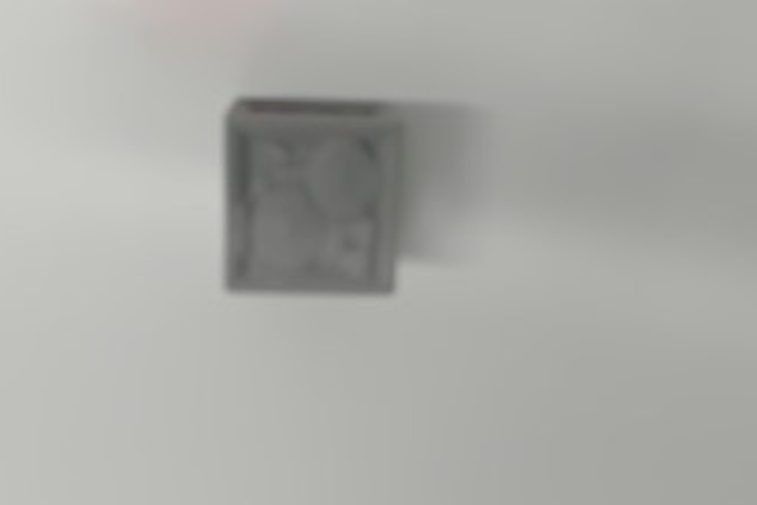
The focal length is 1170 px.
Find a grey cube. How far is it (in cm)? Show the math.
Pixel: (313, 165)
Edge pixels: (228, 196), (399, 196)
Span in pixels = 399 - 228 = 171 px
Actual span ≈ 5.2 cm
Depth = focal length × actual span / span in pixels = 1170 × 5.2 / 171 = 35.6 cm
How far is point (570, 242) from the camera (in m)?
0.409
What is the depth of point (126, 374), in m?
0.424
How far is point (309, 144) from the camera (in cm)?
35.3
